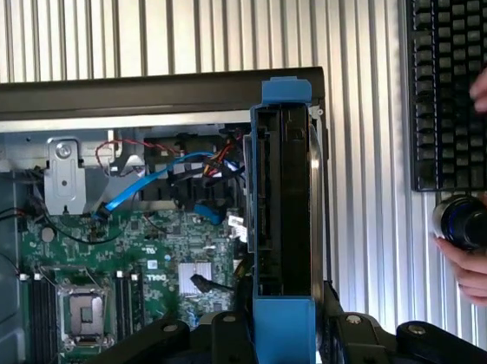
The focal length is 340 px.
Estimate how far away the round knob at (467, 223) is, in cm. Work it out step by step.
Actual size ≈ 6.5 cm
Opposite edges: (453, 245), (481, 202)
Apparent size = sqrt((481 - 453)^2 + (245 - 202)^2) = 51 px
Distance = focal length * actual size / apparent size = 340 * 6.5 / 51 = 43.3 cm
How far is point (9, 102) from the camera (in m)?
0.321
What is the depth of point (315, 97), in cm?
30.3
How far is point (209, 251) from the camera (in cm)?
46.3
